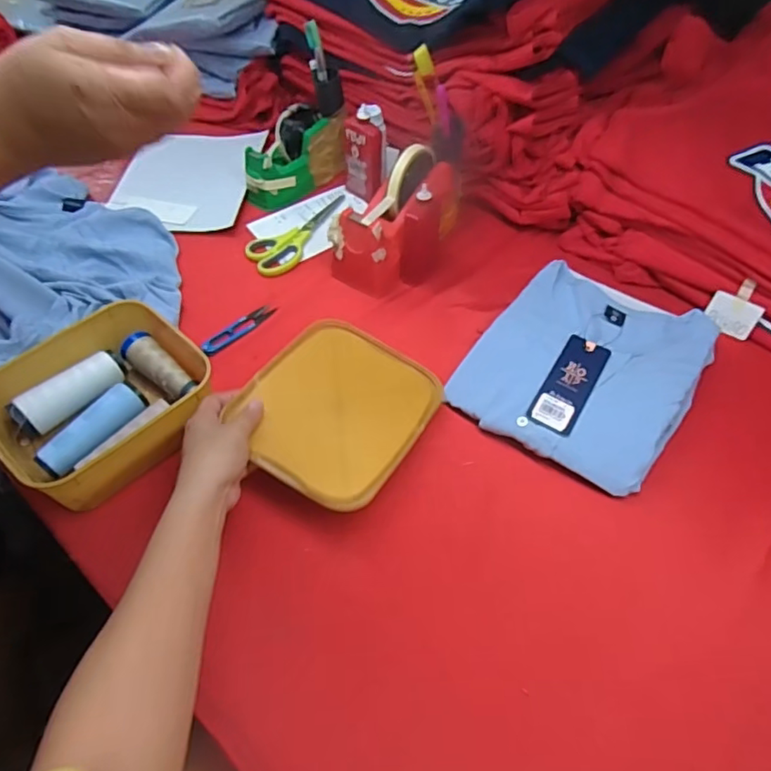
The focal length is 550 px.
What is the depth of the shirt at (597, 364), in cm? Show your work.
Edges: (494, 320), (684, 418)
Real size ≈ 23.4 cm
Size in the image = √((684 − 494)² + (418 − 320)²) = 214 px
Depth = focal length × real size ÷ size in the image = 550 × 23.4 ÷ 214 = 60.1 cm
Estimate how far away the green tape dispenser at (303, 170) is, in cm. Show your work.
Edges: (291, 105), (291, 205)
Real size ≈ 14.2 cm
Size in the image = 205 − 105 = 100 px
Depth = focal length × real size ÷ size in the image = 550 × 14.2 ÷ 100 = 78.1 cm
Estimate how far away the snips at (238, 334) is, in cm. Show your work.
Edges: (204, 353), (275, 307)
Real size ≈ 10.1 cm
Size in the image = √((275 − 204)² + (353 − 307)²) = 85 px
Depth = focal length × real size ÷ size in the image = 550 × 10.1 ÷ 85 = 65.4 cm
